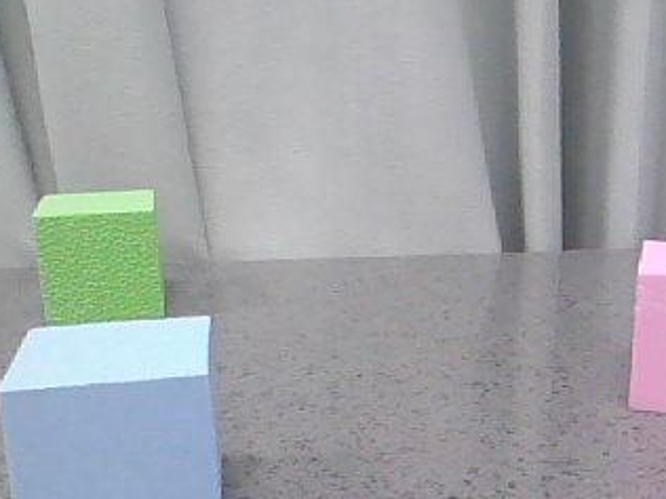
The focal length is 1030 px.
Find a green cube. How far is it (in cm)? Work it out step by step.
Location: (100, 255)
Edges: (39, 261), (161, 252)
Apparent size = √((161 - 39)² + (261 - 252)²) = 122 px
Actual size ≈ 6.2 cm
Distance = focal length · actual size / apparent size = 1030 · 6.2 / 122 = 52.3 cm
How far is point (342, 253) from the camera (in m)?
0.70
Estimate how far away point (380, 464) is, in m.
0.39
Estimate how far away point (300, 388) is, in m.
0.47
